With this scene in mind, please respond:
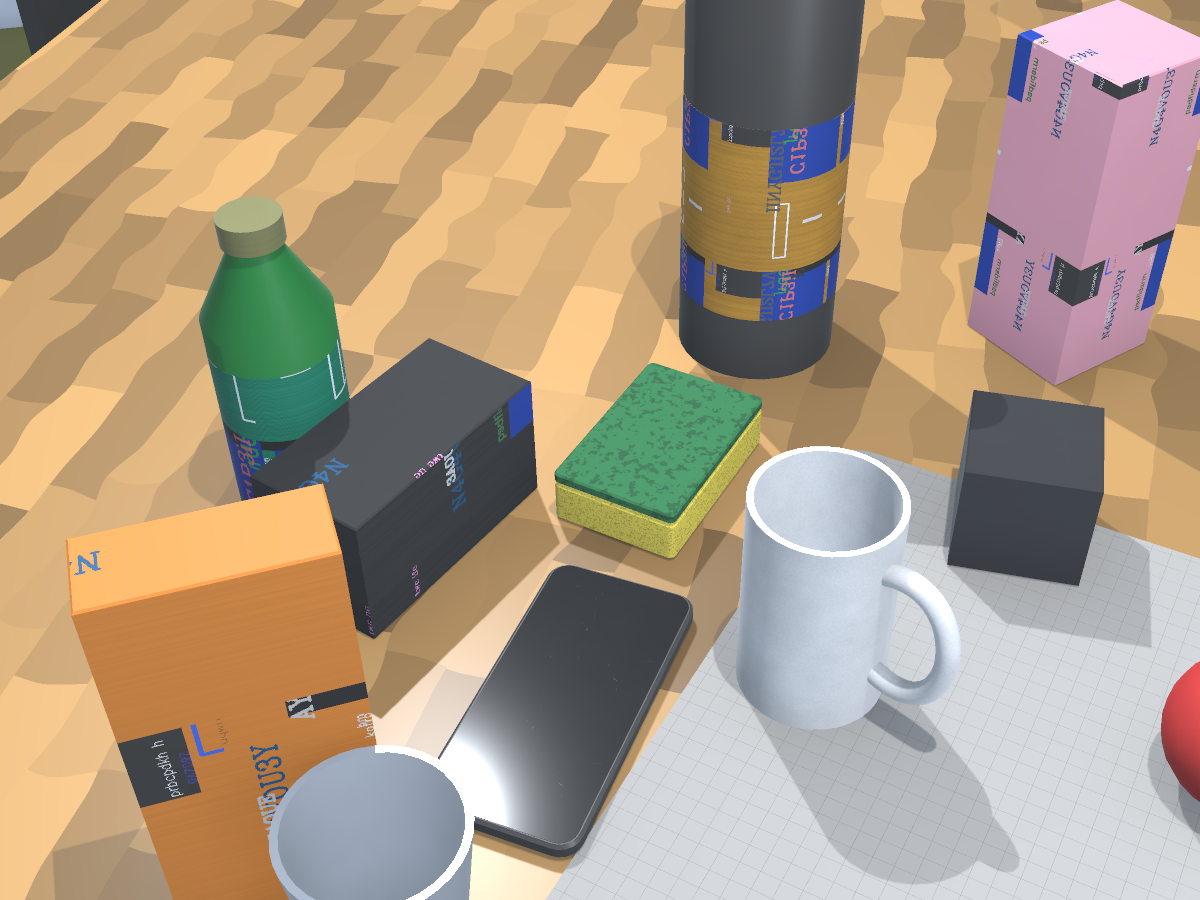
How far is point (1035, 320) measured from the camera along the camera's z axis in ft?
2.706

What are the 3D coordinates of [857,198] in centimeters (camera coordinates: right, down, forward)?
(16.8, -16.4, 98.4)

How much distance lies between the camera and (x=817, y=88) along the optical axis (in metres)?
0.730

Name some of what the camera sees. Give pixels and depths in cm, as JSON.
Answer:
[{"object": "box", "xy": [1086, 187], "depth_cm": 75.7}, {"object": "sponge", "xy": [658, 459], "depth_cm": 74.5}]

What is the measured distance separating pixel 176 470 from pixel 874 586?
0.385m

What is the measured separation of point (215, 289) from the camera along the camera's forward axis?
678mm

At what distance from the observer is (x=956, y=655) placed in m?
0.597

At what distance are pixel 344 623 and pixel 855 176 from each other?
2.018ft

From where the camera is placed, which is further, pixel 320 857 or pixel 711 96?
pixel 711 96

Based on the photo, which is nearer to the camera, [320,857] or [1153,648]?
[320,857]

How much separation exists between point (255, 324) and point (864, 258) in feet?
1.358

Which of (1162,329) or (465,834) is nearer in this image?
(465,834)

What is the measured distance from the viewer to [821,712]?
2.117ft

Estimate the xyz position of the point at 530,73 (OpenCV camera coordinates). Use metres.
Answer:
(-0.052, -0.281, 1.126)

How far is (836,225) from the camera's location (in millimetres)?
800

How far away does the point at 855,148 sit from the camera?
1.033 m

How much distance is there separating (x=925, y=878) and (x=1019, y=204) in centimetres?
37.6

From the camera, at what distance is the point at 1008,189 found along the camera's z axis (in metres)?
0.805
